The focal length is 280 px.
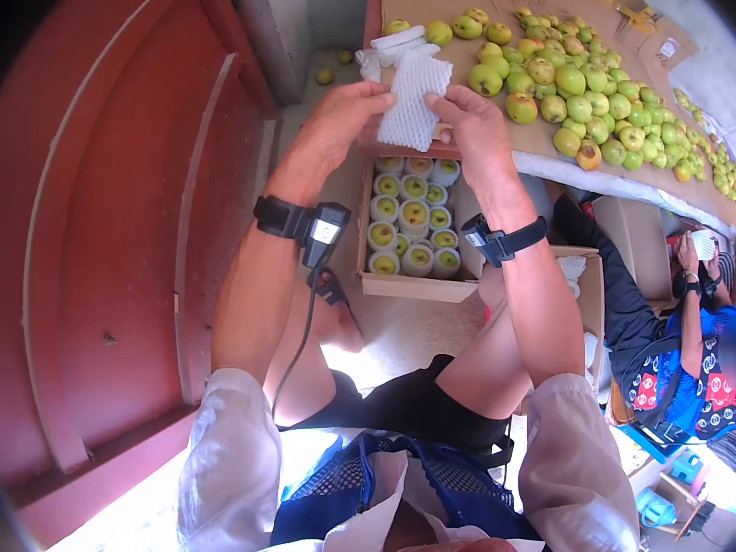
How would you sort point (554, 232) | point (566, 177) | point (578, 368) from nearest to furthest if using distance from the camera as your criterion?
point (578, 368) → point (566, 177) → point (554, 232)

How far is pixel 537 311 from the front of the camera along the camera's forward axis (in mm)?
268

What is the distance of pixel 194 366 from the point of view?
413mm

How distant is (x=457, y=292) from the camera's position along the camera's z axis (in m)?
0.584

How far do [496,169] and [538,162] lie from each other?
0.266 metres

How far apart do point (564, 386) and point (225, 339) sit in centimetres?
37.6

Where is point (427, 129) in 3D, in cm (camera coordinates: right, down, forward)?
(6.9, -17.6, 30.1)

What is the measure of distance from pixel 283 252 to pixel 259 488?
9.15 inches

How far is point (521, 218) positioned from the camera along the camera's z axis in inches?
9.92

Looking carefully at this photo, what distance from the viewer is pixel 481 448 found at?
402 millimetres

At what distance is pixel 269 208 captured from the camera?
26.1 cm

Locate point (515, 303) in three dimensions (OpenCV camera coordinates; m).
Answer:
(0.168, 0.031, 0.292)

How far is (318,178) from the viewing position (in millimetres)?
275

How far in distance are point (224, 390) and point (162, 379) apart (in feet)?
0.790

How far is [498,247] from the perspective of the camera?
281 millimetres

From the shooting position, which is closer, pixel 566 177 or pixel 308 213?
pixel 308 213

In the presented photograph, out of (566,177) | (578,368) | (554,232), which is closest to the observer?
(578,368)

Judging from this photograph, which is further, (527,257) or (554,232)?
(554,232)

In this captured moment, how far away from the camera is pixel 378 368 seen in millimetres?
785

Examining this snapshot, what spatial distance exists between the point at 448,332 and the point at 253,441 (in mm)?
672

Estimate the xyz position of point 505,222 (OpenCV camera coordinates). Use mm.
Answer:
(141, -56, 265)

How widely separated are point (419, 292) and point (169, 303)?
0.497 metres

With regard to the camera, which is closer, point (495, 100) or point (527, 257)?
point (527, 257)
